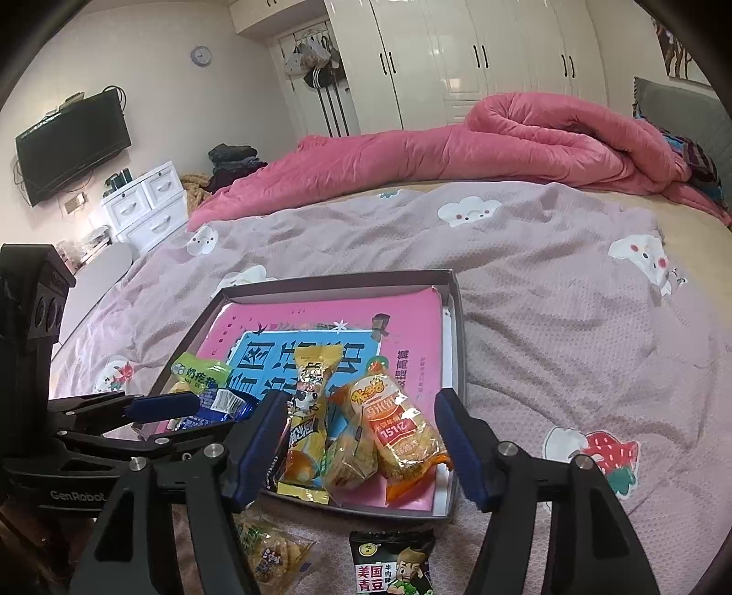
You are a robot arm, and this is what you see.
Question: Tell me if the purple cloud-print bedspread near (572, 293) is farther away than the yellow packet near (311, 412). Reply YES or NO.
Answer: YES.

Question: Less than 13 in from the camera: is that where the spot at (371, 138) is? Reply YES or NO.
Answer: NO.

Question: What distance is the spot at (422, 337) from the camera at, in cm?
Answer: 25.0

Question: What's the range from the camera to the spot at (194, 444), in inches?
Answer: 4.1

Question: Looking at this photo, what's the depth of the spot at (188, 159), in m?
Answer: 1.596

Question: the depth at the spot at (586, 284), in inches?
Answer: 8.6

